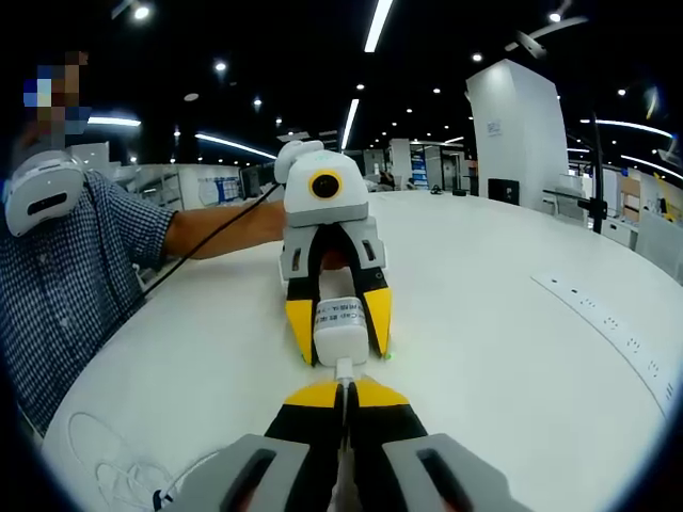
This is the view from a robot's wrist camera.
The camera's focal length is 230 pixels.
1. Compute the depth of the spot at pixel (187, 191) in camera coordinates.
approx. 403.0 cm
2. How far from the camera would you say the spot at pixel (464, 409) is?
approx. 10.0 cm
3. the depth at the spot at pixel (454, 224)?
approx. 51.8 cm
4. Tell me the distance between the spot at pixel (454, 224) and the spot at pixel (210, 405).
approx. 58.8 cm
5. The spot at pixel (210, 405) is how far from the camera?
approx. 11.4 cm
